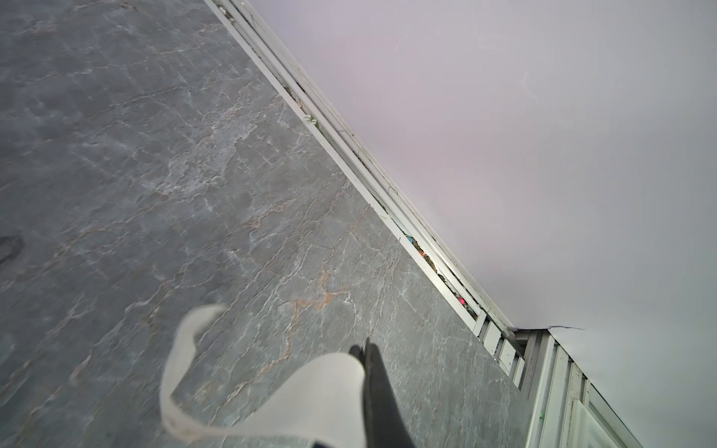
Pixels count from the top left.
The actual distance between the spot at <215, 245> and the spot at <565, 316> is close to 389 millimeters.
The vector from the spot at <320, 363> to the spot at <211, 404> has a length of 74 millimeters.
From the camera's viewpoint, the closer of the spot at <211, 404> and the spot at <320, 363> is the spot at <211, 404>.
